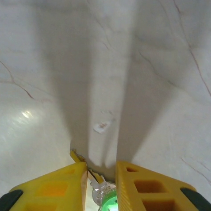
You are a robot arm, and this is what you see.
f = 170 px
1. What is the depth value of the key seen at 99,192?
The range from the camera to the key seen at 99,192 is 10 cm.
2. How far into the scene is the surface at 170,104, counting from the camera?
The surface at 170,104 appears at a camera distance of 8 cm.
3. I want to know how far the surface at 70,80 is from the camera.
The picture puts the surface at 70,80 at a depth of 8 cm.
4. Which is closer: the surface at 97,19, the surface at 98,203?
Of the surface at 97,19 and the surface at 98,203, the lower depth value goes to the surface at 97,19.
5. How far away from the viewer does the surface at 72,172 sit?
From the lens, the surface at 72,172 is about 8 cm away.
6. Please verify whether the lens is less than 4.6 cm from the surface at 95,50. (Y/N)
N
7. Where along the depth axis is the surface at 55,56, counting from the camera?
Looking through the camera, the surface at 55,56 is about 8 cm away.
